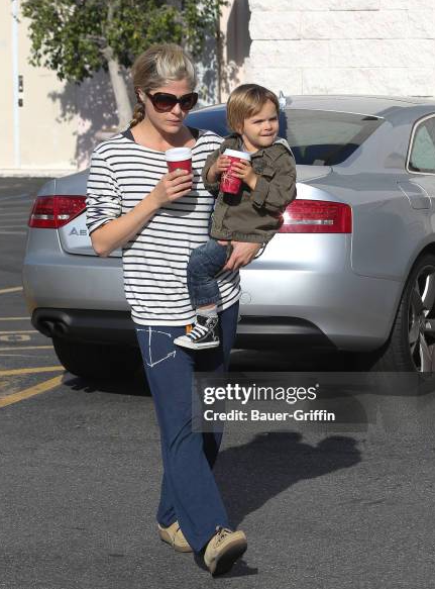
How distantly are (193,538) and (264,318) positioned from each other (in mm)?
2381

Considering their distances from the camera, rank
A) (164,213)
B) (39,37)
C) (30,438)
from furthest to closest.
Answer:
(39,37) → (30,438) → (164,213)

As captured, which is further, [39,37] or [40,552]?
[39,37]

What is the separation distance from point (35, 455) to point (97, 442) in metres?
0.35

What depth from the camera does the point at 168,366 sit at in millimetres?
4777

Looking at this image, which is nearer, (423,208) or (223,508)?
(223,508)

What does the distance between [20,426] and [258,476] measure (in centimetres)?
146

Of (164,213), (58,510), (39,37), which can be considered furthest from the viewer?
(39,37)

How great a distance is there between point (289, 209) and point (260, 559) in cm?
226

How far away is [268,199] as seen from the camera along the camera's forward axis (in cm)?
481

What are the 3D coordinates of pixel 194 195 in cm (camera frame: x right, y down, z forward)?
(-7, -31, 474)

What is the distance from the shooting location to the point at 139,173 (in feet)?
15.4

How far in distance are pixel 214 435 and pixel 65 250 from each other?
2.55 m

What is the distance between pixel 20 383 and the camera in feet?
27.0

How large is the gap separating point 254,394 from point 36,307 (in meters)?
1.27

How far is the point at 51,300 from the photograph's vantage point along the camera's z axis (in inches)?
291

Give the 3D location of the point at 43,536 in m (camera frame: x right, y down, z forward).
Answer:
(-0.61, 0.86, 5.27)

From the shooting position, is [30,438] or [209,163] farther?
[30,438]

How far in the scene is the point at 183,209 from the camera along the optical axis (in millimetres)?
4720

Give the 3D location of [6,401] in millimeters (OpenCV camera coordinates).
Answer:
(-1091, 553, 7709)

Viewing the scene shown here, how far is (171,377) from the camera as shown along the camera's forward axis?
4.77 metres

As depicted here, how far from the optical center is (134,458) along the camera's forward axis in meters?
6.45

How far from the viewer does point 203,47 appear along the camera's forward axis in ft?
110
